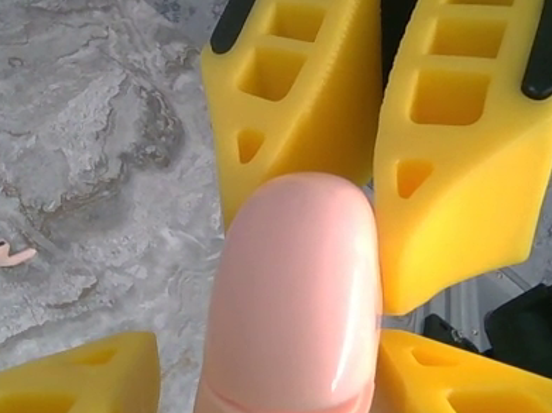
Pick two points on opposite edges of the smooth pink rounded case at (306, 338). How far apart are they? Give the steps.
True size: about 2.2 cm
Edges: (208, 324), (377, 348)
Size in pixels = sqrt((377 - 208)^2 + (348 - 324)^2) = 171 px
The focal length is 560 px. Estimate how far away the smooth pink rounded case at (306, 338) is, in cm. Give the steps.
Distance = focal length * true size / size in pixels = 560 * 2.2 / 171 = 7.2 cm
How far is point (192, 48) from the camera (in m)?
0.651
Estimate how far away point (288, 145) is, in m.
0.091
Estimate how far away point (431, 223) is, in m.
0.077
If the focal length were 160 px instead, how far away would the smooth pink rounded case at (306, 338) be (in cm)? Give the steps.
Distance = focal length * true size / size in pixels = 160 * 2.2 / 171 = 2.1 cm
